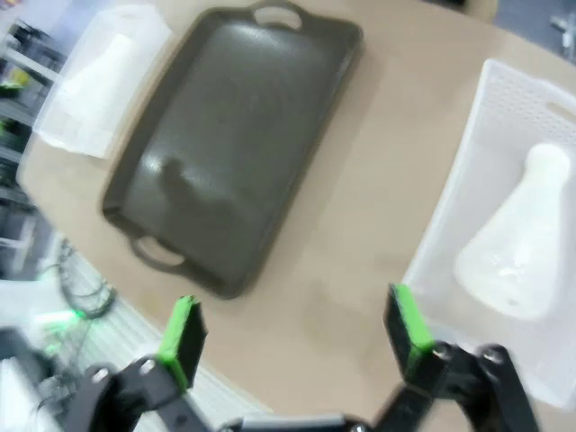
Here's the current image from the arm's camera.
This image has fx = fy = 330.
the spot at [366, 254] z distance from camera	0.344 m
the spot at [49, 400] z distance from camera	0.651 m
the spot at [12, 137] z distance from camera	1.824 m
the spot at [373, 304] z distance from camera	0.333 m
the spot at [175, 245] z distance from camera	0.421 m
the spot at [297, 284] z distance from camera	0.364 m
